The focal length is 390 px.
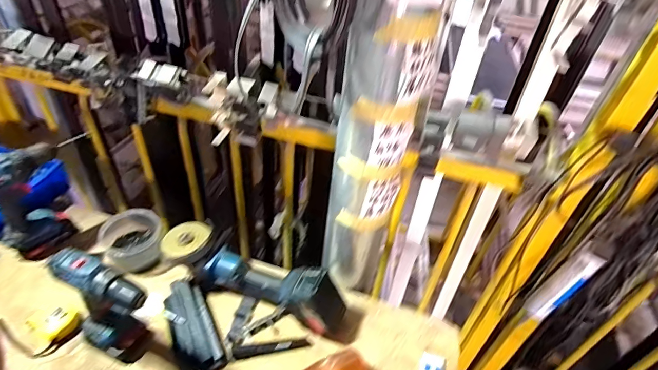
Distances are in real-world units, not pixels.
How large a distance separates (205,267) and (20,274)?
17.18 inches

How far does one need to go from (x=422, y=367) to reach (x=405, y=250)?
405 millimetres

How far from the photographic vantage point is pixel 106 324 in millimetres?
681

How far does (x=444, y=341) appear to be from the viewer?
766 mm

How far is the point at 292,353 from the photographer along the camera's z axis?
0.72m

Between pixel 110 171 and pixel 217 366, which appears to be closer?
pixel 217 366

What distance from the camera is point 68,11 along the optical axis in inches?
57.10

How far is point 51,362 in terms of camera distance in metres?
0.70

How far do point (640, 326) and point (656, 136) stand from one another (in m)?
1.42

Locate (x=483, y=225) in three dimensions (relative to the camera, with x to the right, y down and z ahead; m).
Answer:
(0.404, 0.105, 1.037)

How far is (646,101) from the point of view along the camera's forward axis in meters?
0.64

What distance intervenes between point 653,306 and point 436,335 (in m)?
1.66

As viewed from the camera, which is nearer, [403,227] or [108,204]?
[403,227]

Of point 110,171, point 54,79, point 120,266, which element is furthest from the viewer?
point 110,171

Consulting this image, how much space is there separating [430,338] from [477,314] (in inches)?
16.72

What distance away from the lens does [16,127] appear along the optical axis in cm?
121.7

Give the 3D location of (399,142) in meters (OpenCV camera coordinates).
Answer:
(0.106, -0.065, 0.593)

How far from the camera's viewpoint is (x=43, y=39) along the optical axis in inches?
35.37

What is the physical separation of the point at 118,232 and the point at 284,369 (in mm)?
502

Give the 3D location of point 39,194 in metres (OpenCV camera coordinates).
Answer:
(-0.740, 0.025, 0.990)

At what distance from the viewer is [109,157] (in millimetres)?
1247

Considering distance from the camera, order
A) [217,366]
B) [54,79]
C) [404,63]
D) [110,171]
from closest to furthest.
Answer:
[404,63], [217,366], [54,79], [110,171]
